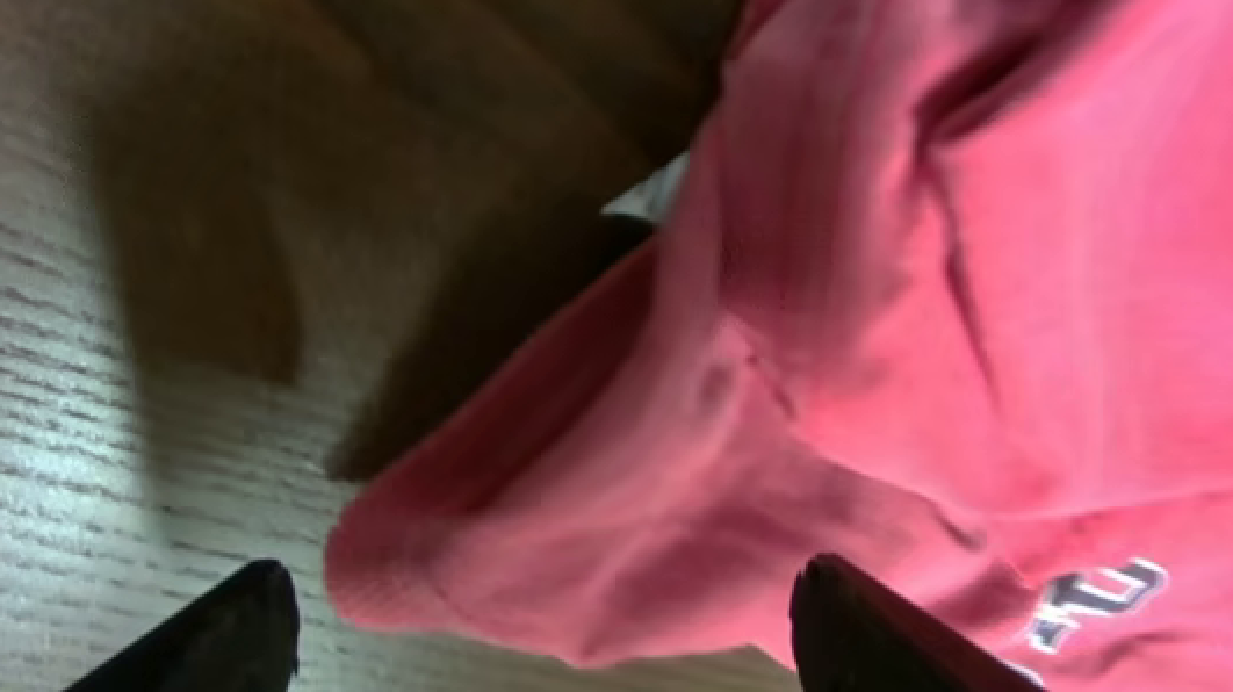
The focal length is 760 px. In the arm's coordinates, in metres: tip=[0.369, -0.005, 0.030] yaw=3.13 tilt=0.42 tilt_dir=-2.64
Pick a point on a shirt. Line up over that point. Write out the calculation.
Shirt: pixel (730, 491)
Where the gripper would land: (476, 497)
Gap right in the picture ≈ 0.048 m
Gap up in the picture ≈ -0.006 m
Picture right, in the arm's axes = (cos(yaw), sin(yaw)) = (cos(3.13), sin(3.13)) = (-1.000, 0.012)
Picture up, in the arm's axes = (-sin(yaw), cos(yaw)) = (-0.012, -1.000)
Move = gap right × picture right + gap up × picture up = 0.048 × (-1.000, 0.012) + (-0.006) × (-0.012, -1.000) = (-0.048, 0.007) m
New position = tip + move = (0.369, -0.005) + (-0.048, 0.007) = (0.321, 0.002) m
Length of the move = √((-0.048)² + 0.007²) = 0.049 m
Lined up to begin with (within 0.02 m)? 0.049 ≥ 0.02, so no
